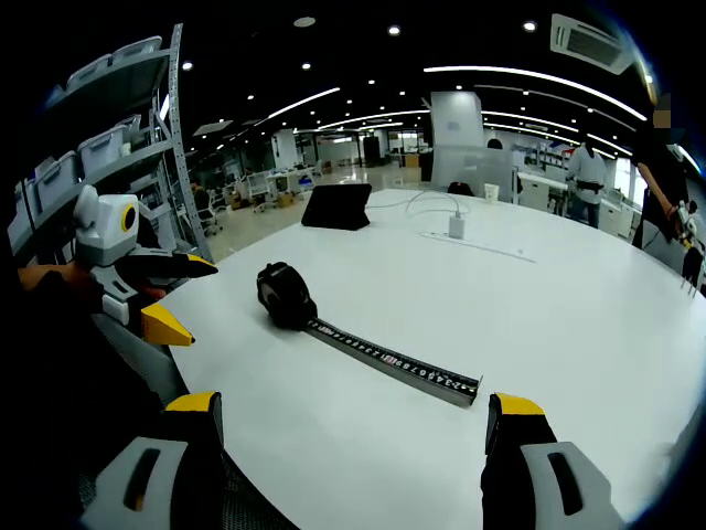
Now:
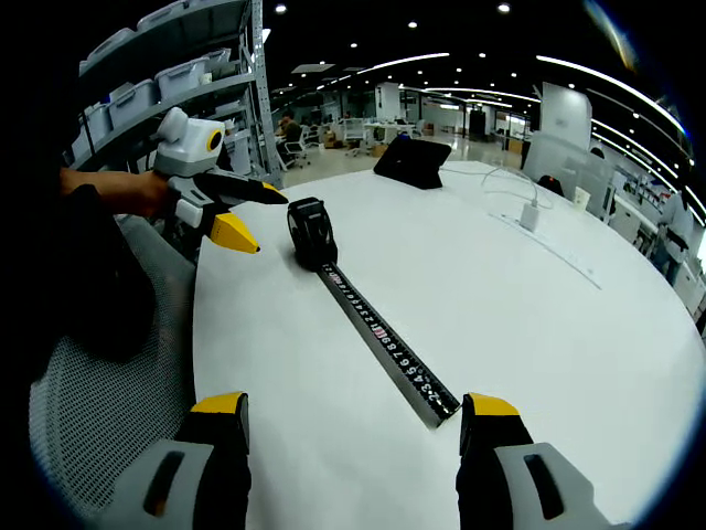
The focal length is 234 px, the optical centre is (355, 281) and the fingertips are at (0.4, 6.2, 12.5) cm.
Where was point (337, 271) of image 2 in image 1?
[323, 323]
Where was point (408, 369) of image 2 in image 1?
[428, 376]
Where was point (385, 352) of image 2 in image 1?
[404, 373]
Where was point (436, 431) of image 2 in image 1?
[469, 407]
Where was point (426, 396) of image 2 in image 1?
[452, 388]
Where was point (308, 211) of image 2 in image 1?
[282, 276]
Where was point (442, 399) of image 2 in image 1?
[465, 384]
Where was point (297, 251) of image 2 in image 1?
[274, 317]
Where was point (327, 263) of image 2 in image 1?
[310, 319]
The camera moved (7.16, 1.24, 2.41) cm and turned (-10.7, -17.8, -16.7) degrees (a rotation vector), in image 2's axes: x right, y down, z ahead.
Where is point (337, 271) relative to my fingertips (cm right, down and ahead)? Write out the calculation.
Same point in image 1: (323, 323)
Lens distortion: small
With the camera's turn undone = (323, 323) rotated by (10.7, 17.8, 16.7) degrees = (391, 279)
Disparity in x = 391 - 337 = 54 px
Pixels from centre = 391 - 355 = 36 px
Depth = (focal length * move right - pixels from centre * move ahead) / disparity = (234 * 7.16 - 36 * 2.41) / 54 = (1675.44 - 86.76) / 54 = 1588.68 / 54 = 29.4 cm
Right of the camera = (x - centre x) * depth / focal length = (337 - 355) * 29.4 / 234 = -2.3 cm
Down from the camera = (y - centre y) * depth / focal length = (271 - 281) * 29.4 / 234 = -1.3 cm
From the fingertips = (right, down, depth) - fingertips = (-2.3, -1.3, 29.4) - (0.4, 6.2, 12.5) = (-2.7, -7.5, 16.9) cm
Between the fingers? no
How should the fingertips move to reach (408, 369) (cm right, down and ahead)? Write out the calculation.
Same point in image 1: (428, 376)
Lens distortion: small
With the camera's turn undone = (428, 376) rotated by (10.7, 17.8, 16.7) degrees = (481, 366)
Disparity in x = 481 - 408 = 73 px
Pixels from centre = 481 - 355 = 126 px
Depth = (focal length * move right - pixels from centre * move ahead) / disparity = (234 * 7.16 - 126 * 2.41) / 73 = (1675.44 - 303.66) / 73 = 1371.78 / 73 = 18.8 cm
Right of the camera ≈ 4.6 cm
Down from the camera ≈ 7.6 cm
From the fingertips = (right, down, depth) - fingertips = (4.6, 7.6, 18.8) - (0.4, 6.2, 12.5) = (4.2, 1.4, 6.3) cm
Between the fingers? no
